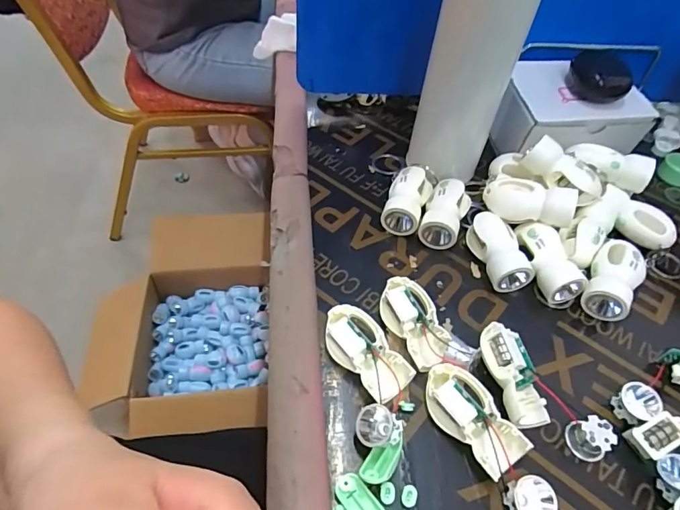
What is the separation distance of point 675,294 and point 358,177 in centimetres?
27.2

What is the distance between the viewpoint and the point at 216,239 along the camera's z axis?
3.375 feet

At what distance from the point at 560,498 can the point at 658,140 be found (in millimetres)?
397

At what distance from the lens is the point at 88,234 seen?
127.5cm

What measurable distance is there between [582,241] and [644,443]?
0.15 m

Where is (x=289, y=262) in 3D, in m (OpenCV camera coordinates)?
(-0.038, 0.006, 0.330)

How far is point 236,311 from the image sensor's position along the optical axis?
100.4cm

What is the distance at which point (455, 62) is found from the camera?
1.177 ft

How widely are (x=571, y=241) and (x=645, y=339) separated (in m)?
0.09

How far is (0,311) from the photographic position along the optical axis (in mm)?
308

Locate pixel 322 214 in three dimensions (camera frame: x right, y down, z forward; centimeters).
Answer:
(-1.5, -3.4, 37.6)

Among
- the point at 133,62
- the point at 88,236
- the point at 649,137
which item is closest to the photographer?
the point at 649,137

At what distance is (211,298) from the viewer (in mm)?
1030

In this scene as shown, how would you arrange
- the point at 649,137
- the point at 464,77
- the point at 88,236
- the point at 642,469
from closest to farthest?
the point at 642,469, the point at 464,77, the point at 649,137, the point at 88,236

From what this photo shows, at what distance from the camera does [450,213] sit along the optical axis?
13.64 inches

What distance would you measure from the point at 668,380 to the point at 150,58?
100.4 cm

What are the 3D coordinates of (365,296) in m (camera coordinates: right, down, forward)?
(0.019, 0.031, 0.324)

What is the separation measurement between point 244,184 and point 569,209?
1.20 metres

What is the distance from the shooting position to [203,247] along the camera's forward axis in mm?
1015

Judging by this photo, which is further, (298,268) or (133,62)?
(133,62)

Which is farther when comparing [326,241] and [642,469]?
[326,241]

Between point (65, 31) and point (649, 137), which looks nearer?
point (649, 137)

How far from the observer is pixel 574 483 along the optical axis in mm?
252
